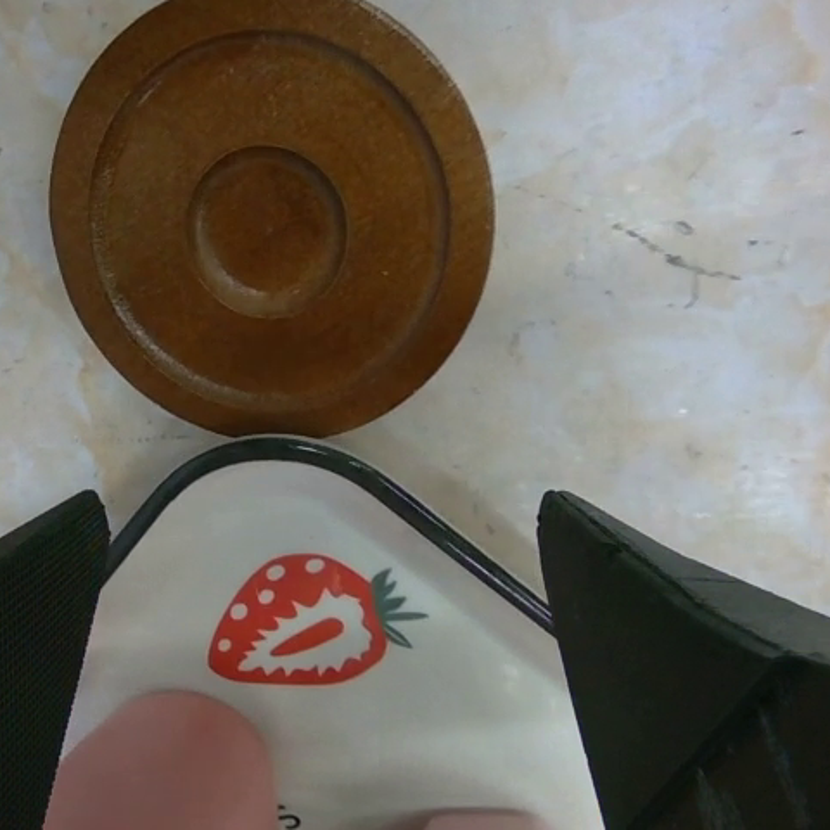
lateral gap from the jaws to the dark brown coaster seen at (x=270, y=189) - Left: 1.3 cm.
the dark brown coaster seen at (x=270, y=189) forward distance from tips along the gripper's axis - 7.8 cm.
